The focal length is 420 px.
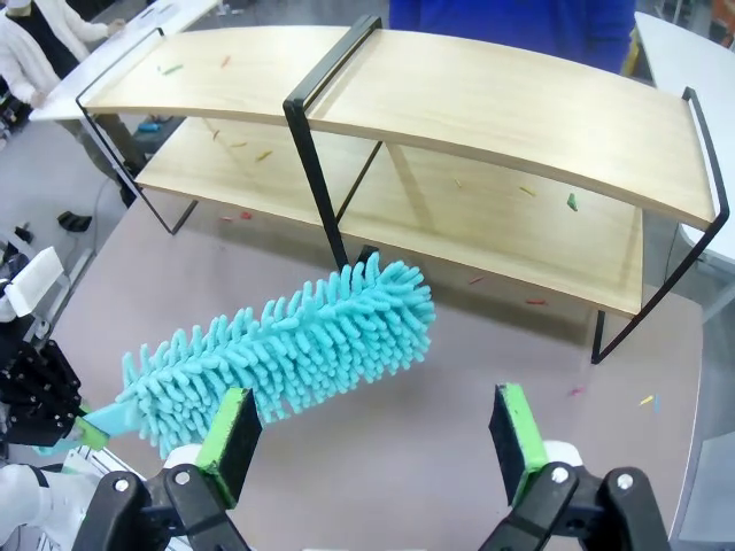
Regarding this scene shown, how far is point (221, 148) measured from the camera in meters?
0.647

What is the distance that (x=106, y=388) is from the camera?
635 millimetres

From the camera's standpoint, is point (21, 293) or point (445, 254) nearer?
point (21, 293)

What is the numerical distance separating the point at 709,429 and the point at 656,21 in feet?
4.993

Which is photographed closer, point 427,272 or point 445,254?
point 445,254

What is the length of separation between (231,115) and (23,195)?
334.0cm

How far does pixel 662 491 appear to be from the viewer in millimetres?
437

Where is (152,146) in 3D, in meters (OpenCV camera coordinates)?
(-1.061, -0.672, 1.776)

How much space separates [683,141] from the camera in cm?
31.1

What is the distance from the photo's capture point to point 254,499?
0.524 metres

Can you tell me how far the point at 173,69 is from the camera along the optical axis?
1.576 feet

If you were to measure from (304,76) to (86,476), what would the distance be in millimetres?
848

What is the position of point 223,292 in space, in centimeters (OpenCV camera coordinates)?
(-25.3, 1.6, 69.7)

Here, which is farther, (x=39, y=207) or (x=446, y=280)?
(x=39, y=207)

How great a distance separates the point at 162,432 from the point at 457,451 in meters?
0.381

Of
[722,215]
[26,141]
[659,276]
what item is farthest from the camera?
[26,141]

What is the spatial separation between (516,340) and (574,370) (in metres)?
0.101

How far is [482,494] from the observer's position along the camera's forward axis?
491 mm

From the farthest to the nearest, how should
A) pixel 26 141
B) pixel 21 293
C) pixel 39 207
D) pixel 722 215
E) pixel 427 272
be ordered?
pixel 26 141, pixel 39 207, pixel 427 272, pixel 722 215, pixel 21 293

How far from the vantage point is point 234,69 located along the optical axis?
446 mm

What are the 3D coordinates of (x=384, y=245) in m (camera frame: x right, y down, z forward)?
(0.019, -0.047, 0.509)

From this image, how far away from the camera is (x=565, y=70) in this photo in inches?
14.67

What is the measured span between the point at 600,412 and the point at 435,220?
0.364 meters
